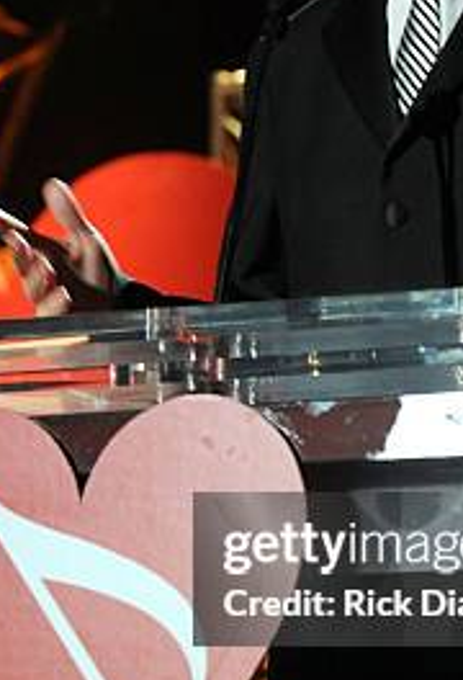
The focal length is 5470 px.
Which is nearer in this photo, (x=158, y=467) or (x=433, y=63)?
(x=158, y=467)

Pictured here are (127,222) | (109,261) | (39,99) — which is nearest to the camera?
(109,261)

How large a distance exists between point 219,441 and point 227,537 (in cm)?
7

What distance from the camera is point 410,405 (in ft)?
12.7

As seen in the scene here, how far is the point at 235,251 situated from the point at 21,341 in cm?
138

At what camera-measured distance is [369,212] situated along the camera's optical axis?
5.08m

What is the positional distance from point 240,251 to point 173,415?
1502 mm

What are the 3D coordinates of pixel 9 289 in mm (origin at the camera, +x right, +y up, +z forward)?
(-426, 96, 10490)

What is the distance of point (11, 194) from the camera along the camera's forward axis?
12.6 metres

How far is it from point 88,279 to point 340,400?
125 cm

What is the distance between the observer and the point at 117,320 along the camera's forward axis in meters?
4.03

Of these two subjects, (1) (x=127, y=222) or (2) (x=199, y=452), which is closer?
(2) (x=199, y=452)

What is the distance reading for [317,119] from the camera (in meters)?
5.29

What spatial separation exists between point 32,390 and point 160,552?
0.26m

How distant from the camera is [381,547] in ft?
12.7

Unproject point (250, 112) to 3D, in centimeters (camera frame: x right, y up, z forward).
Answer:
(2, 23, 553)

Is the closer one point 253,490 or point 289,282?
point 253,490

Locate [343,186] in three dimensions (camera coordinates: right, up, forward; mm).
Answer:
(105, 144, 5147)

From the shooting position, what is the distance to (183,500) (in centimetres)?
389

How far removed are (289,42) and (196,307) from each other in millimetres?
1478

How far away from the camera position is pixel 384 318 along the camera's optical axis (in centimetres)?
384

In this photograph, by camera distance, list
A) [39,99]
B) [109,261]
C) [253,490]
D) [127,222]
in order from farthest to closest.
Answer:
1. [39,99]
2. [127,222]
3. [109,261]
4. [253,490]

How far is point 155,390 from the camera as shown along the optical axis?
13.3 feet
